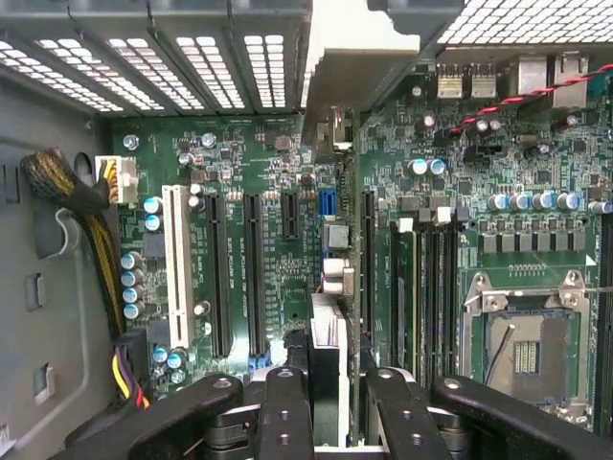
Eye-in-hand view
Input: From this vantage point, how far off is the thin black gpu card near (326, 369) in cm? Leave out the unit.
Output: 11.6
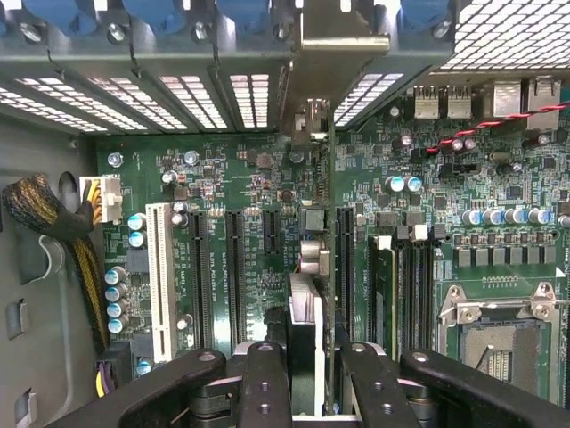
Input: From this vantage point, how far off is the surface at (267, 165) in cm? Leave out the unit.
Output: 19.5
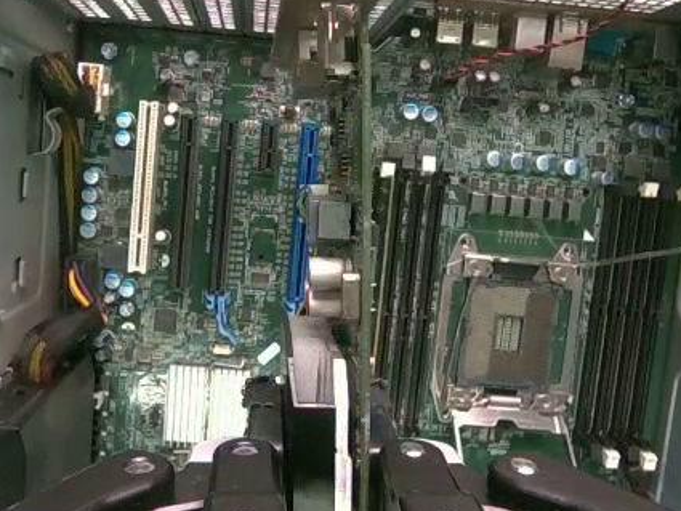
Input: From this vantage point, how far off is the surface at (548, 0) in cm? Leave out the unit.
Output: 28.9
